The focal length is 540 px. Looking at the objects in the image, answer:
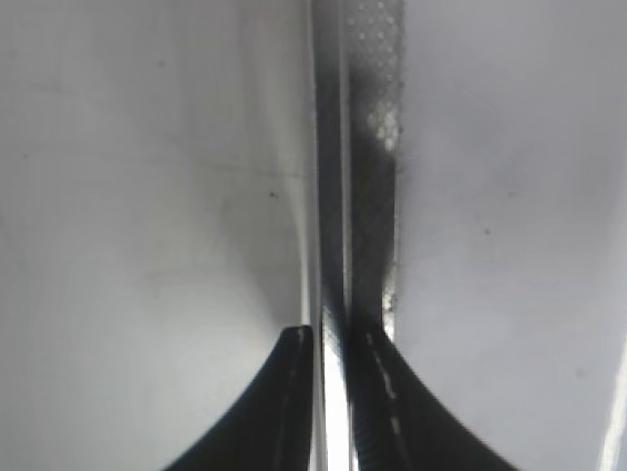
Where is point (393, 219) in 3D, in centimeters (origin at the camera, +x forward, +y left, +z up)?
(11.1, -1.6, 0.3)

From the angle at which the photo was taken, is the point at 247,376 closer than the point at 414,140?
No

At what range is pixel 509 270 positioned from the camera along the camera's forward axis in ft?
0.385

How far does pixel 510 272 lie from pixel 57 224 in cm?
9.6

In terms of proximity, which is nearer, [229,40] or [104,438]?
[229,40]

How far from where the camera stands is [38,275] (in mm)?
119

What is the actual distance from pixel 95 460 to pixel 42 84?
93 millimetres

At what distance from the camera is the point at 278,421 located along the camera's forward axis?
0.082 metres

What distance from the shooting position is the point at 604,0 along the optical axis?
10.5 centimetres

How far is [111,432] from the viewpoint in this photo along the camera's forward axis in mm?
136

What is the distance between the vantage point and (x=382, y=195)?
0.109 meters

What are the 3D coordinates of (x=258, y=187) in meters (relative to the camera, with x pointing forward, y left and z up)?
(0.108, 0.011, 0.009)

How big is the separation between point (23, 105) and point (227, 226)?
4.5 cm

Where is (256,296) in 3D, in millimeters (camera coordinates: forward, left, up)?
(119, 12, -13)

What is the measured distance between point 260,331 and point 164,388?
0.027 m

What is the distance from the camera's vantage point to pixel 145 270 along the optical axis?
0.117 meters

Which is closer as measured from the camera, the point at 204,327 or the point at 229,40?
the point at 229,40

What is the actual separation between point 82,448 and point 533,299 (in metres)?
0.115

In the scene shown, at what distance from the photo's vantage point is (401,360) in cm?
10.2

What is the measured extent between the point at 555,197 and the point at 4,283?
0.388 ft

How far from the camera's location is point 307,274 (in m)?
0.116
